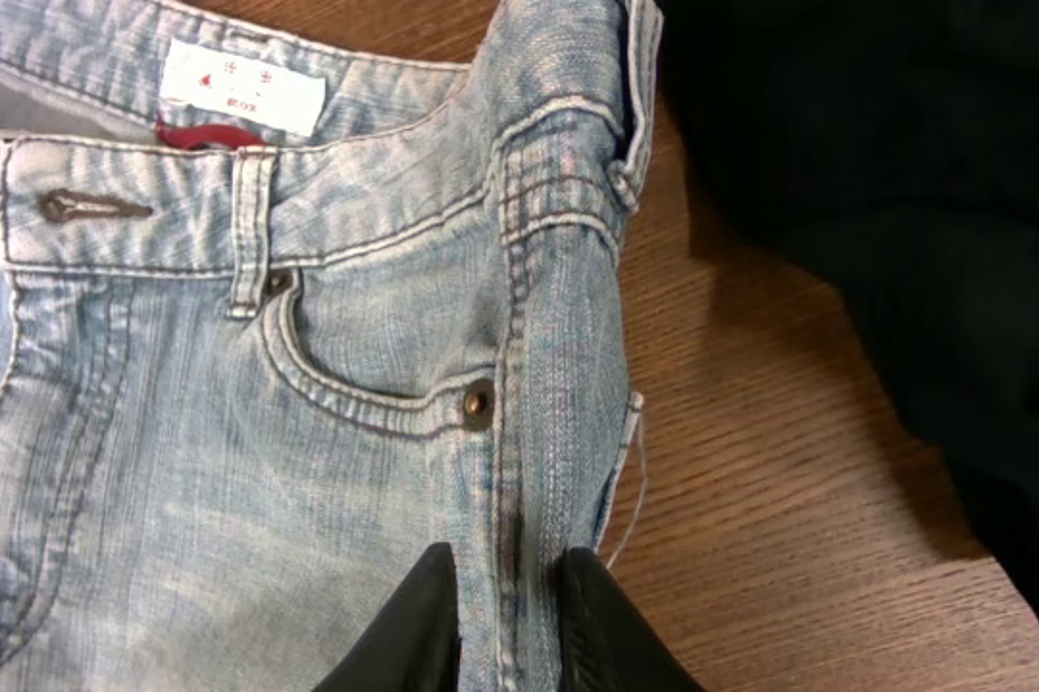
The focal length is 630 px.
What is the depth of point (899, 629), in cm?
18.4
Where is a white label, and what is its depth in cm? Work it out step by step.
Location: (224, 83)
Edges: (236, 114), (250, 60)
Size in the image = √((250 - 236)² + (114 - 60)²) = 56 px
True size ≈ 1.8 cm
Depth = focal length × true size / size in the image = 630 × 1.8 / 56 = 20.2 cm
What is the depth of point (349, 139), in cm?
18.8
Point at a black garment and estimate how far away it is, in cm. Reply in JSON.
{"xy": [912, 127], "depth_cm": 13.8}
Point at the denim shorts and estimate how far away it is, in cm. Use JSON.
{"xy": [270, 371], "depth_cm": 18.9}
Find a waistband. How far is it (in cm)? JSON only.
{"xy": [339, 198], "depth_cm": 18.5}
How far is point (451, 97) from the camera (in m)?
0.181
